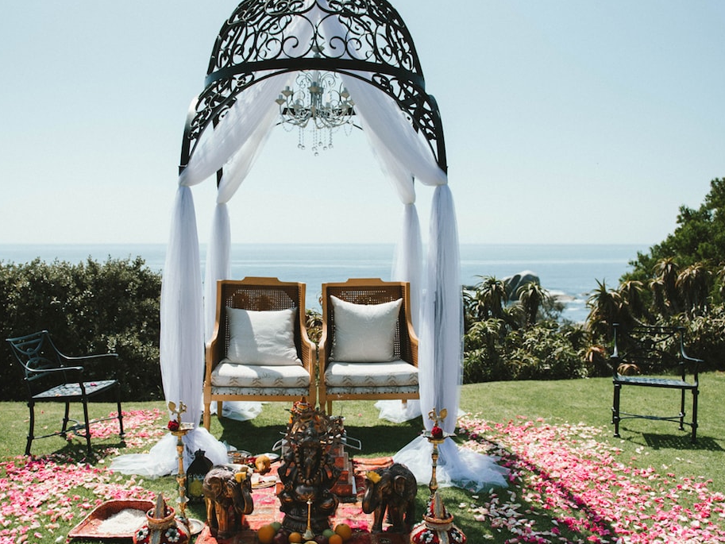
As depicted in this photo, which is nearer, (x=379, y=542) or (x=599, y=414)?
(x=379, y=542)

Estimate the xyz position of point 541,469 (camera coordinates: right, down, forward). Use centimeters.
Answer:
(134, 148, 458)

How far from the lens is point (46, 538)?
3243 mm

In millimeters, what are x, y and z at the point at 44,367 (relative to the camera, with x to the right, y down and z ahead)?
(-3617, 1083, 6678)

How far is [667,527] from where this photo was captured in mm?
3586

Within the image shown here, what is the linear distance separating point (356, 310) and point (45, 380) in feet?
13.7

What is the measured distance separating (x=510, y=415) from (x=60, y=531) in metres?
4.27

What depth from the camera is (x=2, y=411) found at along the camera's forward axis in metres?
5.90

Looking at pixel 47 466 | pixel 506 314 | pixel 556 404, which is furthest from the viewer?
pixel 506 314

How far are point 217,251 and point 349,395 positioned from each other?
219 cm

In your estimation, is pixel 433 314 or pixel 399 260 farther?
pixel 399 260

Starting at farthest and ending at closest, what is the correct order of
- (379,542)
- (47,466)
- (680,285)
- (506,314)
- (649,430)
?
(680,285), (506,314), (649,430), (47,466), (379,542)

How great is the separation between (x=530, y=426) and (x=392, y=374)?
5.25 ft

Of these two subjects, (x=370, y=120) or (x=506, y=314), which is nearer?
(x=370, y=120)

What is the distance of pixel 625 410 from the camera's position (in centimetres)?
620

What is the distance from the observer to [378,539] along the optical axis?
3356 mm

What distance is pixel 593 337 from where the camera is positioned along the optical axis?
10.7m

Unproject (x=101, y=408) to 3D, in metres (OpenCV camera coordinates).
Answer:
(-2.80, 1.46, 6.31)

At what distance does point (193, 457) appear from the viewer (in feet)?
13.4

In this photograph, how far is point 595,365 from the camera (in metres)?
9.10

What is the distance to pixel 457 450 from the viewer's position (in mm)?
4578

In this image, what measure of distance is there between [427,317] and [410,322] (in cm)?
128

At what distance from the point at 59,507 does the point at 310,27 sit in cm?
423
